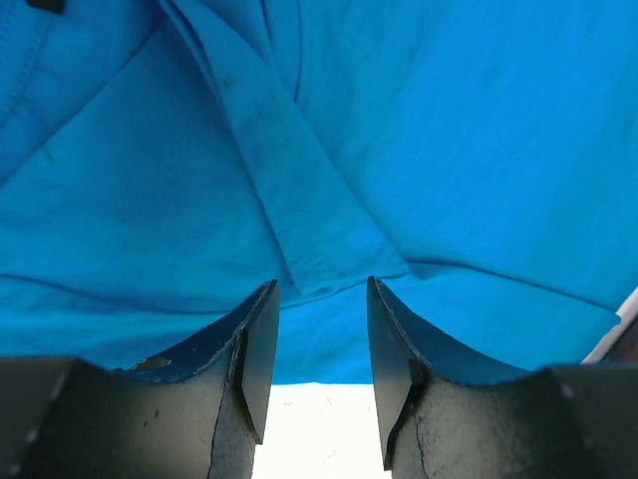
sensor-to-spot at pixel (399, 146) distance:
20.5 centimetres
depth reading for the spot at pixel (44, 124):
12.7 centimetres
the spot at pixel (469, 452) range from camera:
5.2 centimetres
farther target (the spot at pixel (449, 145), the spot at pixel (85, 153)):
The spot at pixel (449, 145)
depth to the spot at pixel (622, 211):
36.8 centimetres
